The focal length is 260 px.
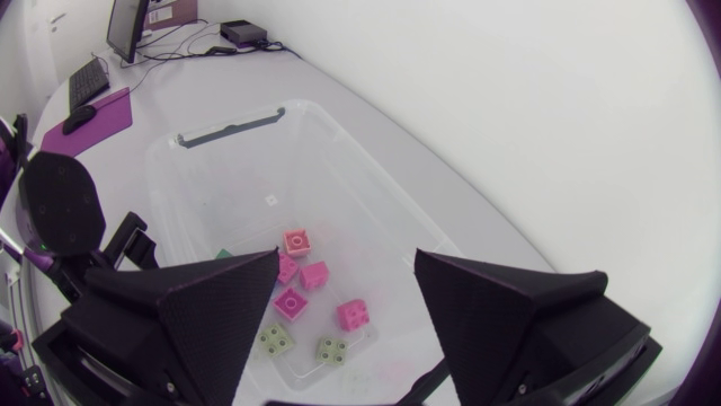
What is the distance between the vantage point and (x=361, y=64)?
2.036ft

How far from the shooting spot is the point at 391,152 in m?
0.534

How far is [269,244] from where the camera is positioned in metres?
0.340

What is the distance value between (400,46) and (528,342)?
60.4 centimetres

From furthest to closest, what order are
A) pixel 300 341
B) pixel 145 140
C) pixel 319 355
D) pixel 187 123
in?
1. pixel 187 123
2. pixel 145 140
3. pixel 300 341
4. pixel 319 355

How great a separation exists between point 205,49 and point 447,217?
0.953m

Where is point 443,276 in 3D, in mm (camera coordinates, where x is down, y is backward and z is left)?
(30, -82, -33)

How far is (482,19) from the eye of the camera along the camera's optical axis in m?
0.355

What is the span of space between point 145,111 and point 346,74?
549 millimetres

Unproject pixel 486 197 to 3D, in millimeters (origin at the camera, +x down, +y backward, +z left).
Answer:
(18, -521, -306)

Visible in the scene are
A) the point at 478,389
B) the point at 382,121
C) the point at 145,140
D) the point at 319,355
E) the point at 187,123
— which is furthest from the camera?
the point at 382,121

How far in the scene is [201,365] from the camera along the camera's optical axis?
0.048 m

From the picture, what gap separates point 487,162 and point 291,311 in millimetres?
468

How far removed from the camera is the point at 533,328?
3.8 cm

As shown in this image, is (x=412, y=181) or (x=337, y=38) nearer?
(x=412, y=181)

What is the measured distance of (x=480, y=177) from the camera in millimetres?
516

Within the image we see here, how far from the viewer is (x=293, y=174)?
1.085 ft

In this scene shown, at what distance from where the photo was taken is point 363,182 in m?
0.243

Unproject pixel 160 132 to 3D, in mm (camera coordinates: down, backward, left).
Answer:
(-122, -424, 401)

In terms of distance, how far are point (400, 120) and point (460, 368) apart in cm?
60.2

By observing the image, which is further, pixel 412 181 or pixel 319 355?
pixel 412 181

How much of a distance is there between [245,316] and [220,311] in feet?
0.057
